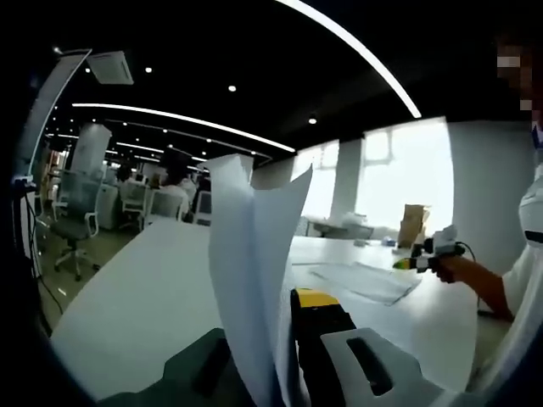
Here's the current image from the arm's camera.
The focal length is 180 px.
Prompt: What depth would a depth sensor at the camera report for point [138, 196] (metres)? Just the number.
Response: 2.40

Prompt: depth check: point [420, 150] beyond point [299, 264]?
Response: Yes

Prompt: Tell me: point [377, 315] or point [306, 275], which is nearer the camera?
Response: point [377, 315]

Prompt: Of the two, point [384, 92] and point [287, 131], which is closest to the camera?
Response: point [384, 92]

